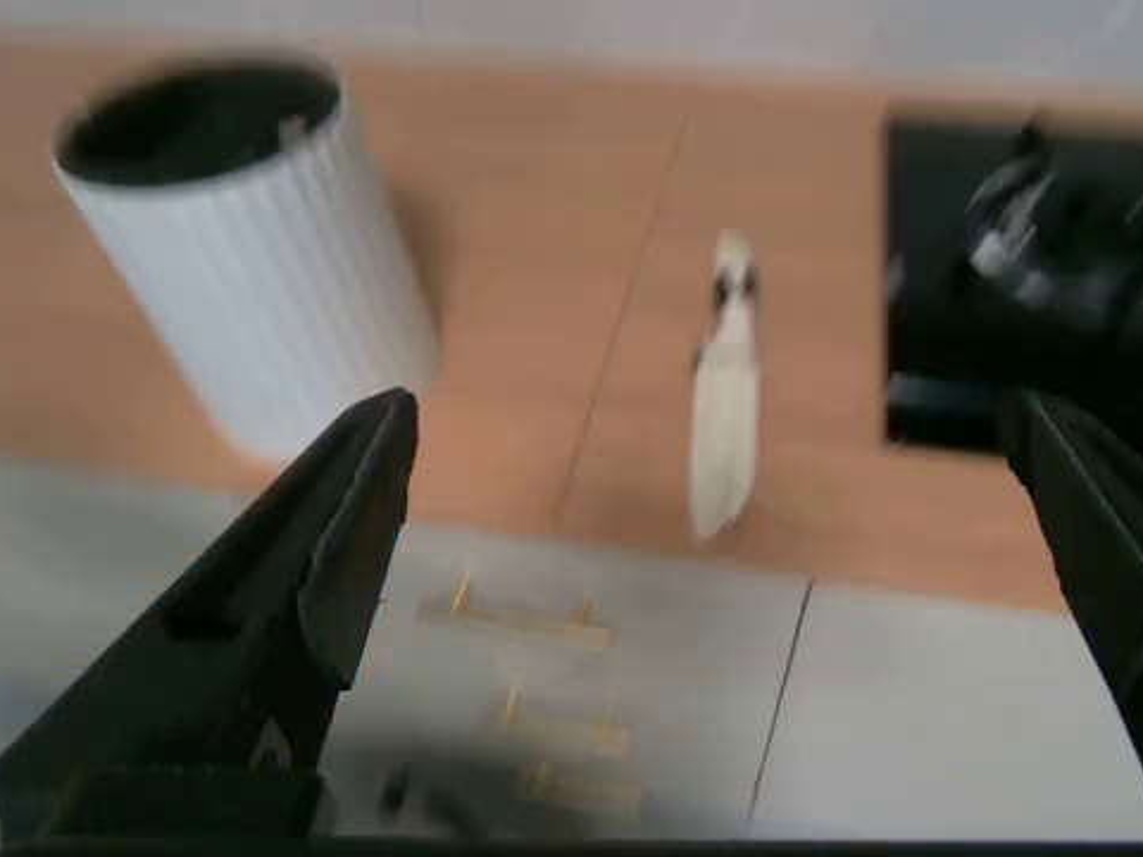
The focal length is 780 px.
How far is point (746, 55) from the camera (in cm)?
80.8
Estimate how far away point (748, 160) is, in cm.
71.5
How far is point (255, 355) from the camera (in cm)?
40.6
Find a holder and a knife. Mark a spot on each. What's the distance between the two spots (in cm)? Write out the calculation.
Holder: pixel (255, 239), depth ≈ 37.0 cm
Knife: pixel (722, 408), depth ≈ 49.9 cm
Offset across the image ≈ 24.8 cm
Depth offset = 49.9 - 37.0 = 12.9 cm
Total distance = √(offset across the image² + depth offset²) = √(24.8² + 12.9²) = 28.0 cm
